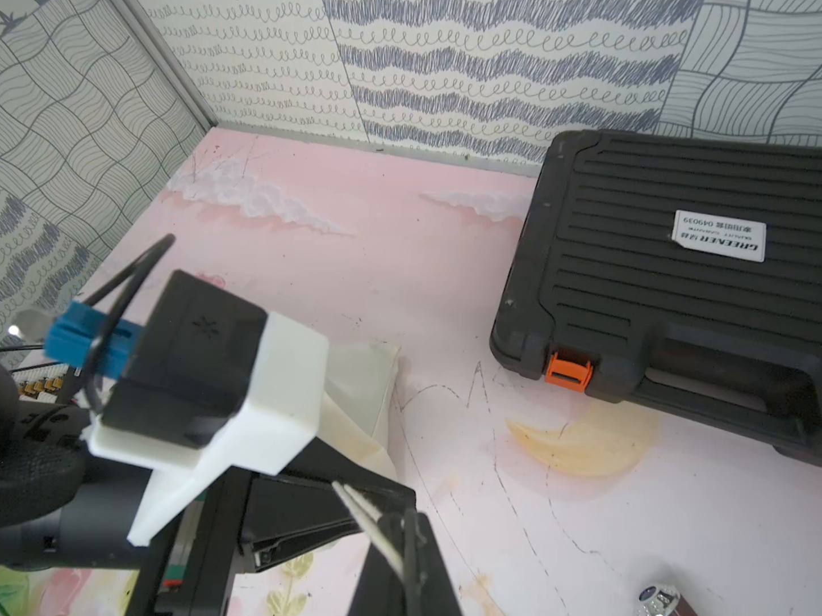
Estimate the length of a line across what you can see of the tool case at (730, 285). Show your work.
Physical size ≈ 26.7 cm
Endpoints: (718, 427), (743, 143)
Size in pixels = √((743 − 718)² + (427 − 143)²) = 285 px
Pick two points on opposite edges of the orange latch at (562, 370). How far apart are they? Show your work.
Physical size ≈ 3.7 cm
Endpoints: (548, 365), (589, 379)
Size in pixels = √((589 − 548)² + (379 − 365)²) = 43 px
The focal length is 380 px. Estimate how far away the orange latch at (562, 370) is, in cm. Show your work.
Depth = focal length × physical size ÷ size in pixels = 380 × 3.7 ÷ 43 = 32.7 cm
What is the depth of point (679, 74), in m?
0.39
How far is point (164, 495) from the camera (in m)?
0.12
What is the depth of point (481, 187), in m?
0.54
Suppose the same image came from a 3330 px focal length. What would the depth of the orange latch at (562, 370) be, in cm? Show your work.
Depth = focal length × physical size ÷ size in pixels = 3330 × 3.7 ÷ 43 = 286.5 cm
